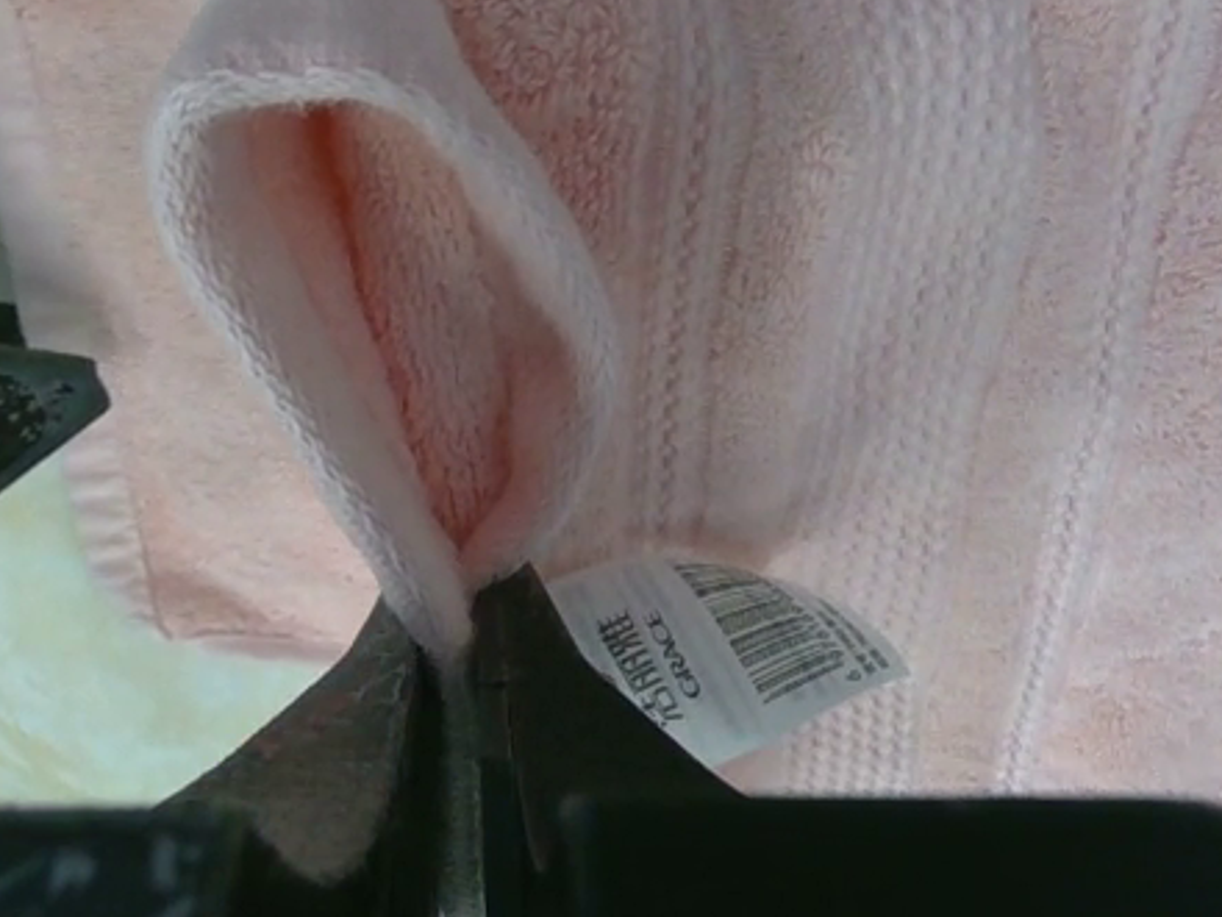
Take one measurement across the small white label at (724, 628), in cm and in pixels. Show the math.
Actual size ≈ 2.5 cm
Edge pixels: (690, 562), (780, 734)
Apparent size = √((780 - 690)² + (734 - 562)²) = 194 px
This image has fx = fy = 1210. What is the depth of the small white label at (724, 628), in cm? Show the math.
Depth = focal length · actual size / apparent size = 1210 · 2.5 / 194 = 15.6 cm
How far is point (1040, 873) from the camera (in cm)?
3.2
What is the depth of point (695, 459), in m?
0.201
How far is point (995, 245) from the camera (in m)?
0.177
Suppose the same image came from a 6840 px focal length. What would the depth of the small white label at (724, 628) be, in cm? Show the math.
Depth = focal length · actual size / apparent size = 6840 · 2.5 / 194 = 88.1 cm
